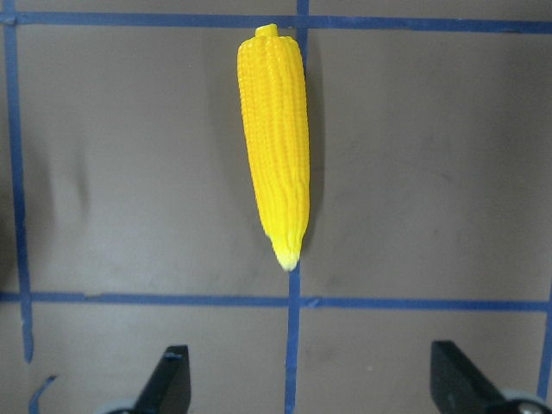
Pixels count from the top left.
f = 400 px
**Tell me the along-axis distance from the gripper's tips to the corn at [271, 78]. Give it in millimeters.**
145 mm

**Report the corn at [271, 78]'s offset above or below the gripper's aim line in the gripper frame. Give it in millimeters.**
up by 138 mm

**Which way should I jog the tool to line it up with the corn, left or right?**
left

